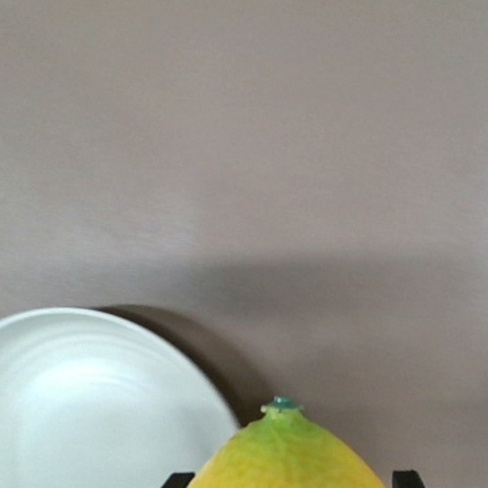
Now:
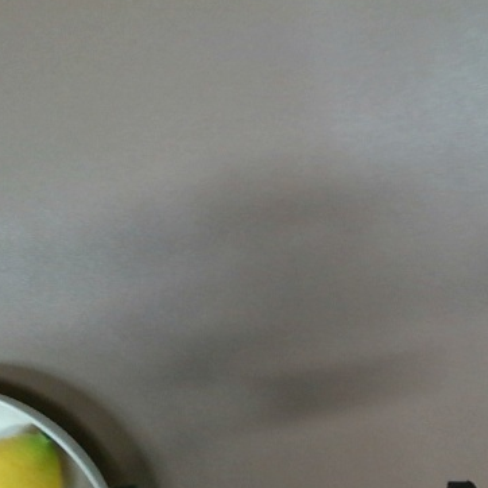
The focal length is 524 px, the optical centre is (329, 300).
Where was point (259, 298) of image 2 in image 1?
[481, 309]
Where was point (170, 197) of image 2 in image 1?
[416, 166]
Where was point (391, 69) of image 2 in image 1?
out of view
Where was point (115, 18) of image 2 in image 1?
out of view
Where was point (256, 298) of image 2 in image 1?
[478, 308]
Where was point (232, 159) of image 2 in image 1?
out of view
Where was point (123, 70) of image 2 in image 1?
[412, 15]
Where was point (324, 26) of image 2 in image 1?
out of view
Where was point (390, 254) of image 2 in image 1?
out of view
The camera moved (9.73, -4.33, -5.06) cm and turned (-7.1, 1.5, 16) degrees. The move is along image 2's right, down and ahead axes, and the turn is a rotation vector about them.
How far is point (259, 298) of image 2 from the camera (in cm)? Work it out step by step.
In image 1: (481, 309)
Lens distortion: small
Corrected for the turn = (481, 309) rotated by (7.1, -1.5, -16) degrees = (455, 204)
Shift in x = 455 - 259 = 196 px
Pixels from centre = 455 - 329 = 126 px
Depth = (focal length · move right - pixels from centre · move ahead) / shift = (524 · 9.73 - 126 · (-5.06)) / 196 = (5098.52 - (-637.56)) / 196 = 5736.08 / 196 = 29.3 cm
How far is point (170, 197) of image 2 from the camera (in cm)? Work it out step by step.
In image 1: (416, 166)
Lens distortion: small
Corrected for the turn = (416, 166) rotated by (7.1, -1.5, -16) degrees = (354, 78)
Shift in x = 354 - 170 = 184 px
Pixels from centre = 354 - 329 = 25 px
Depth = (focal length · move right - pixels from centre · move ahead) / shift = (524 · 9.73 - 25 · (-5.06)) / 184 = (5098.52 - (-126.5)) / 184 = 5225.02 / 184 = 28.4 cm
